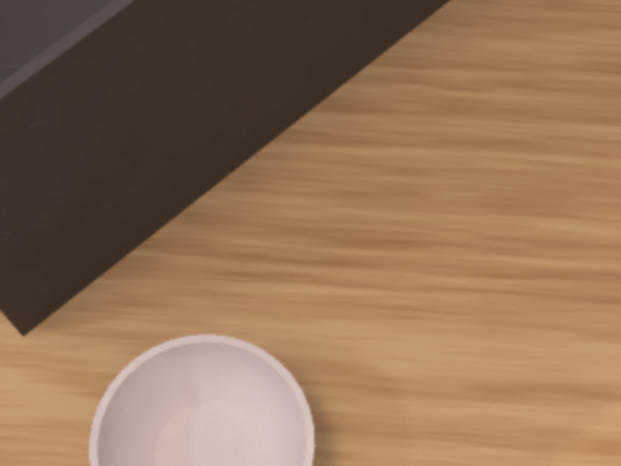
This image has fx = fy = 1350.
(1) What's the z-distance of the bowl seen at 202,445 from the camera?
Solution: 543mm
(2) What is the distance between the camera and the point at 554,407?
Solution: 547mm
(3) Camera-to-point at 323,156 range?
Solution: 589mm
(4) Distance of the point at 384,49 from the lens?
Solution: 602mm
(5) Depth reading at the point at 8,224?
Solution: 479mm
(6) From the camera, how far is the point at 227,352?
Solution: 535mm
